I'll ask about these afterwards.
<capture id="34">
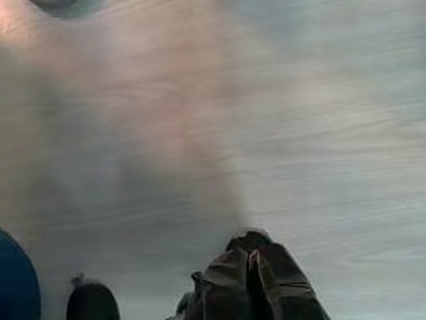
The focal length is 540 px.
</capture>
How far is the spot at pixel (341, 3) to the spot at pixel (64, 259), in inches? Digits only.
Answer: 18.3
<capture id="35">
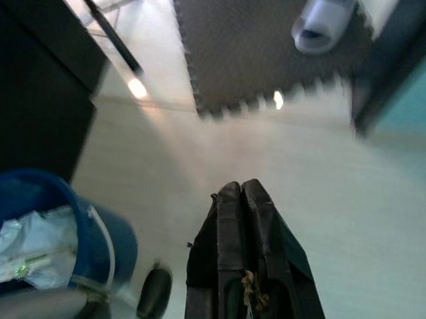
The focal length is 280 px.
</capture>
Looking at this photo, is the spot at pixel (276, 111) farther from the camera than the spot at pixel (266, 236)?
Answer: Yes
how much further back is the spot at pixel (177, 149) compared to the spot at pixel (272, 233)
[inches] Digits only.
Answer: 28.2
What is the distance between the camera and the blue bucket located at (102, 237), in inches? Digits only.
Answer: 20.2
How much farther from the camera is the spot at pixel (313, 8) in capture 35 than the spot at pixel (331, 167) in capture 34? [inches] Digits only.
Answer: 6.6
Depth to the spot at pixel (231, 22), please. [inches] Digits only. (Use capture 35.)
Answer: 35.5
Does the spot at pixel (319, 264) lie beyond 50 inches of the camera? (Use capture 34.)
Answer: No
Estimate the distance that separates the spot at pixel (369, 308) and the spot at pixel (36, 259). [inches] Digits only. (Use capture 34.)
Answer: 16.4
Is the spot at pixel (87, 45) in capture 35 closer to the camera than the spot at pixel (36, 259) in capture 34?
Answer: No
